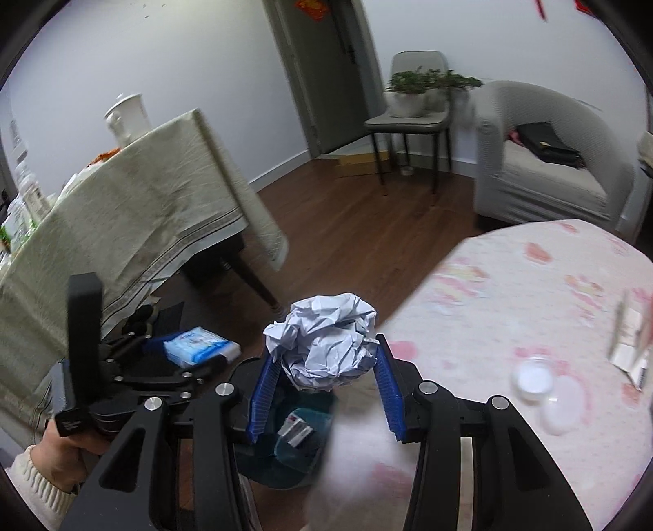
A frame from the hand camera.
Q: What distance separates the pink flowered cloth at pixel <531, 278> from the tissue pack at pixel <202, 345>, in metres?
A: 0.307 m
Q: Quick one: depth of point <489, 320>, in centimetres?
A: 15.2 cm
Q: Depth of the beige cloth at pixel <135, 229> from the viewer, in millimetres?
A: 372 mm
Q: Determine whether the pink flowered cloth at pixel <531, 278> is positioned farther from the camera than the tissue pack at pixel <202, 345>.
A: no
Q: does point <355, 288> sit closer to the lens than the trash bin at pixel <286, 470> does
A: no
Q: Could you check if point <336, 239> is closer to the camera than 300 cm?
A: yes
